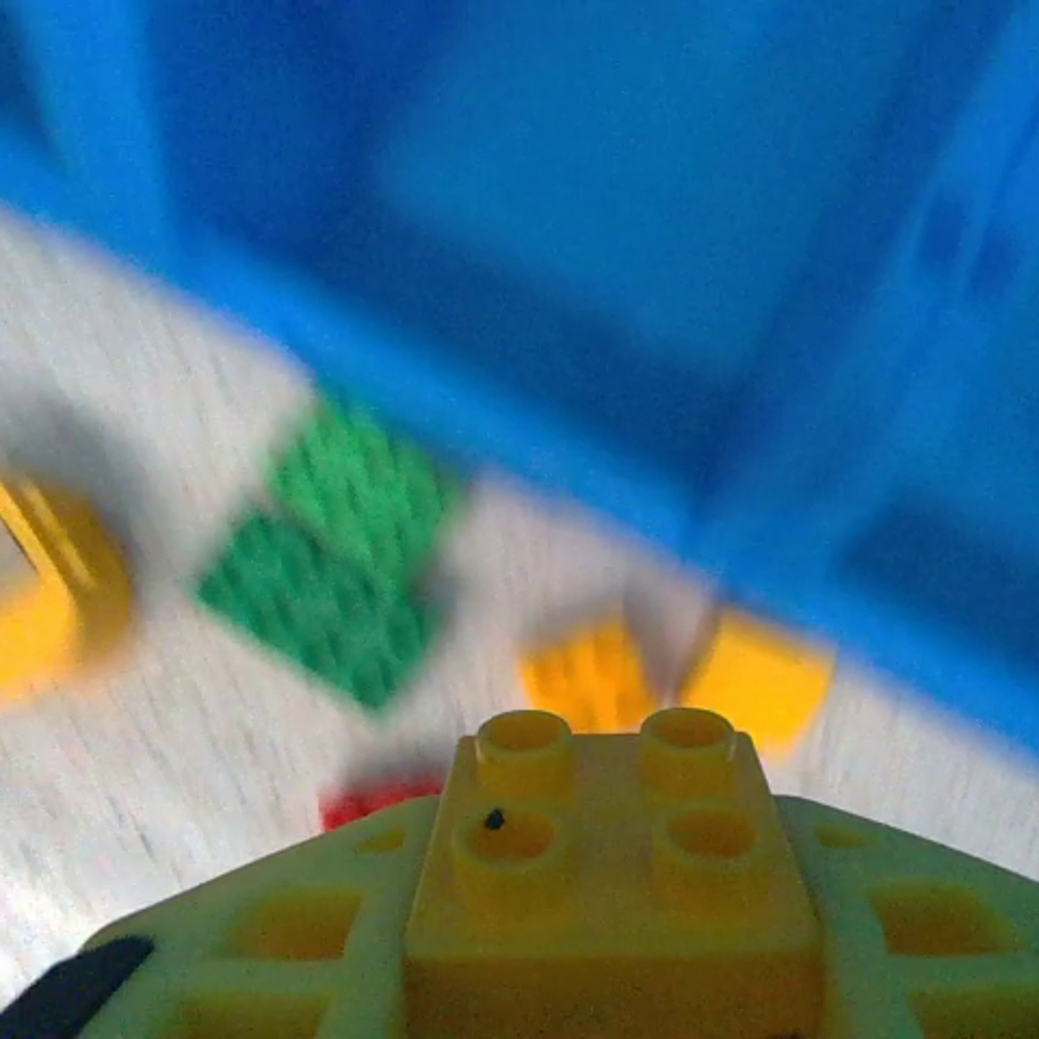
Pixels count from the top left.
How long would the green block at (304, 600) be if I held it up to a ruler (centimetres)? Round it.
6 cm.
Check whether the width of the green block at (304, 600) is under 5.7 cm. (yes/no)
Yes.
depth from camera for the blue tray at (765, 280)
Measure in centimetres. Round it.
25 cm.
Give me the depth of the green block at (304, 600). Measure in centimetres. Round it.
22 cm.
